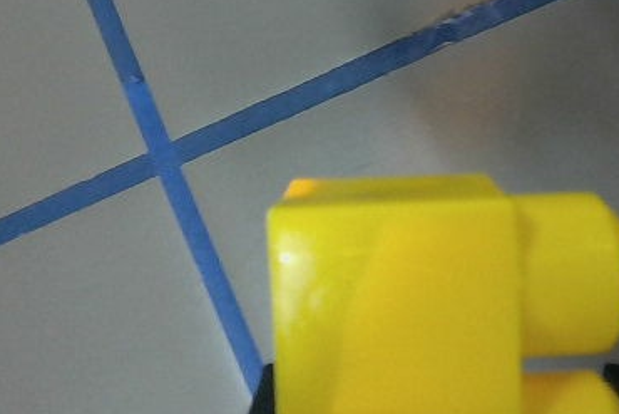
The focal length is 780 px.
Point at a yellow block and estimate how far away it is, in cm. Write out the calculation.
Location: (397, 346)
Opposite edges: (275, 344), (614, 344)
Size in the image = 614 - 275 = 339 px
Real size ~ 5.5 cm
Distance from the camera = focal length * real size / size in the image = 780 * 5.5 / 339 = 12.7 cm
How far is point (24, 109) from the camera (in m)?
0.316
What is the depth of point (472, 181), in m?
0.139
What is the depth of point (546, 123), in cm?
29.2
